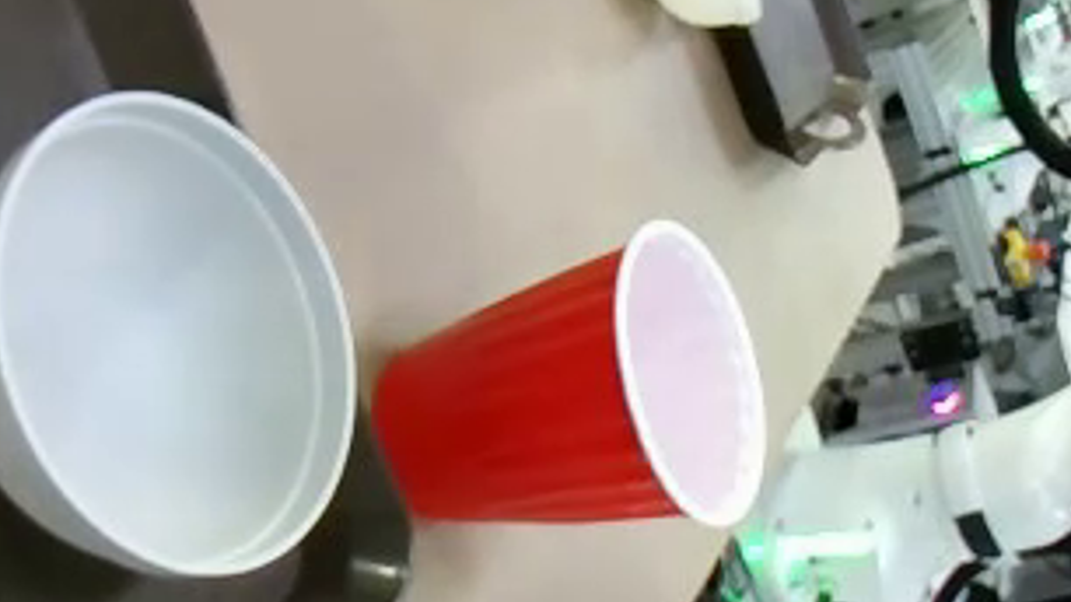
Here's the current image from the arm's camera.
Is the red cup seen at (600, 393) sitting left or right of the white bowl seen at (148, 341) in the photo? right
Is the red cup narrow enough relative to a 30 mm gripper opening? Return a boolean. false
